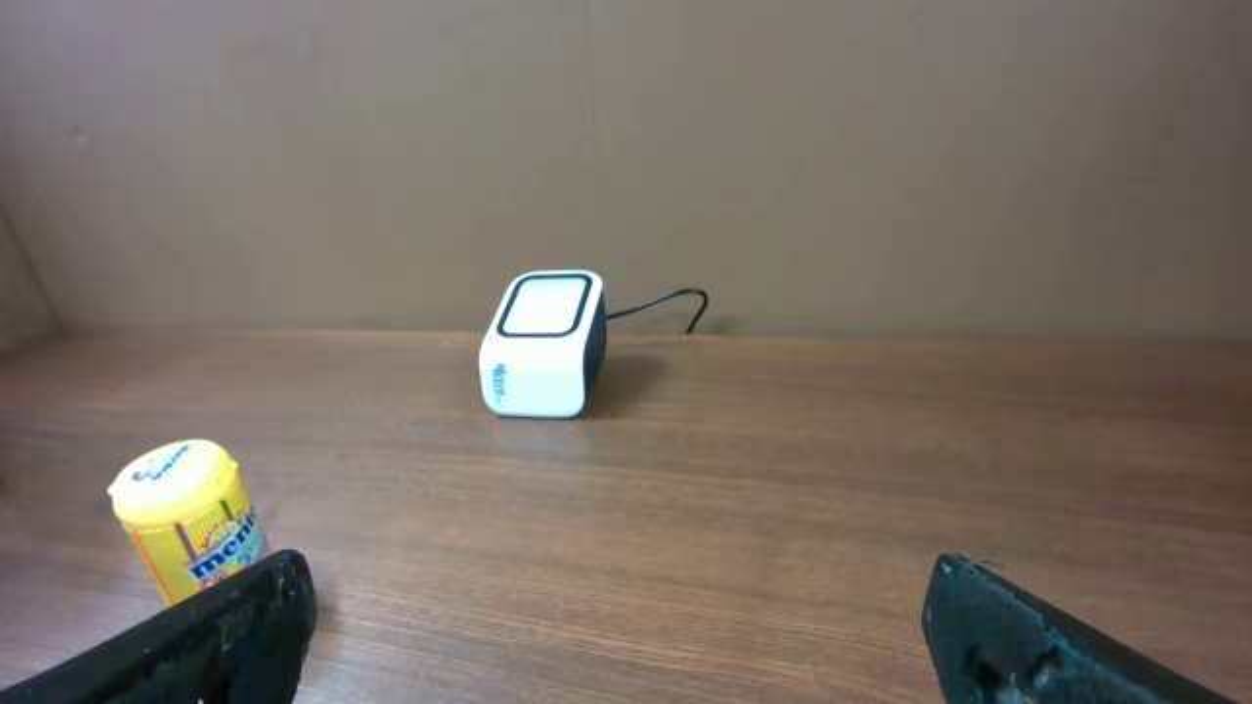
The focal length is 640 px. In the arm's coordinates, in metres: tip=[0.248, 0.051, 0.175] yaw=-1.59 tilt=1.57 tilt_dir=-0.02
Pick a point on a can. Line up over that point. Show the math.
Can: at (184, 509)
Where the gripper would land: below the image
Error right in the image ≈ -0.234 m
Error up in the image ≈ 0.182 m
Image right, in the arm's axes = (cos(yaw), sin(yaw)) = (cos(-1.59), sin(-1.59)) = (-0.019, -1.000)
Image up, in the arm's axes = (-sin(yaw), cos(yaw)) = (1.000, -0.019)
Move = error right × image right + error up × image up = -0.234 × (-0.019, -1.000) + 0.182 × (1.000, -0.019) = (0.186, 0.231) m
Target = tip + move = (0.248, 0.051) + (0.186, 0.231) = (0.434, 0.282) m
Length of the move = √(0.186² + 0.231²) = 0.297 m
Already lined up (within 0.02 m)? 0.297 ≥ 0.02, so no
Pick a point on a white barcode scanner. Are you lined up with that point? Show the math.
White barcode scanner: at (540, 352)
Where the gripper would land: below the image
Error right in the image ≈ -0.078 m
Error up in the image ≈ 0.385 m
Image right, in the arm's axes = (cos(yaw), sin(yaw)) = (cos(-1.59), sin(-1.59)) = (-0.019, -1.000)
Image up, in the arm's axes = (-sin(yaw), cos(yaw)) = (1.000, -0.019)
Move = error right × image right + error up × image up = -0.078 × (-0.019, -1.000) + 0.385 × (1.000, -0.019) = (0.386, 0.071) m
Target = tip + move = (0.248, 0.051) + (0.386, 0.071) = (0.634, 0.122) m
Length of the move = √(0.386² + 0.071²) = 0.392 m
Lined up (within 0.02 m)? 0.392 ≥ 0.02, so no
